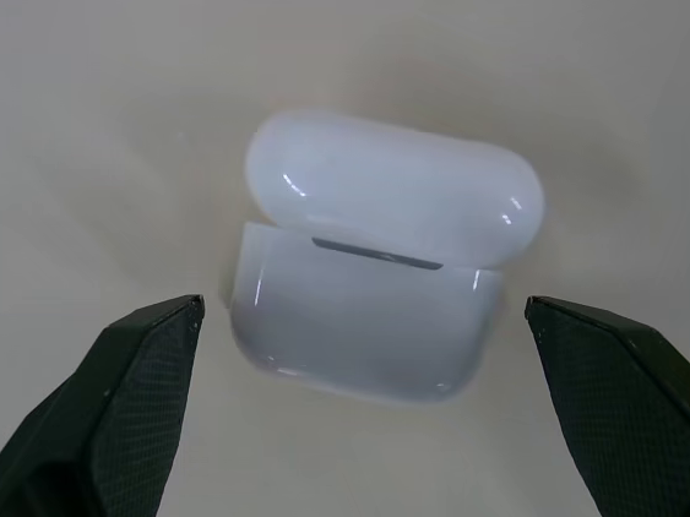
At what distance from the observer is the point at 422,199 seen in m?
0.079

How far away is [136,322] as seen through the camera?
0.079 m

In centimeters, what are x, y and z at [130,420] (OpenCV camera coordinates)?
(-2.9, 2.2, 6.4)

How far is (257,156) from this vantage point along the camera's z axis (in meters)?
0.074

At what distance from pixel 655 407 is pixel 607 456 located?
0.012 m

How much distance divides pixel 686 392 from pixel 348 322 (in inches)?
1.94

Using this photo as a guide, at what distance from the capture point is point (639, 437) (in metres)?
0.065

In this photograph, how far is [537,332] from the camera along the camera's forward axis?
96mm

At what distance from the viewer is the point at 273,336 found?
0.271 ft

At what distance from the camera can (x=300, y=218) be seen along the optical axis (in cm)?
7.2

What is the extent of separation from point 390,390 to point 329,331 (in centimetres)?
1.5

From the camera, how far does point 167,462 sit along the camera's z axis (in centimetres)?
8.1

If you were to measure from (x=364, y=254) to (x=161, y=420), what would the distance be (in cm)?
4.3

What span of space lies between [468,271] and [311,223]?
0.027 meters

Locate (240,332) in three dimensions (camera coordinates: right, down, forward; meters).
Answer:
(-0.018, 0.013, 0.081)

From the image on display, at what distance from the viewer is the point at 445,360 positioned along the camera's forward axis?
0.083 m

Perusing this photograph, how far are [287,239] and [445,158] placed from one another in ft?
0.094

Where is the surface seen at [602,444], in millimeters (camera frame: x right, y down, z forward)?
(39, 28, 73)

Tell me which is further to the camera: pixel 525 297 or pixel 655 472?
pixel 525 297
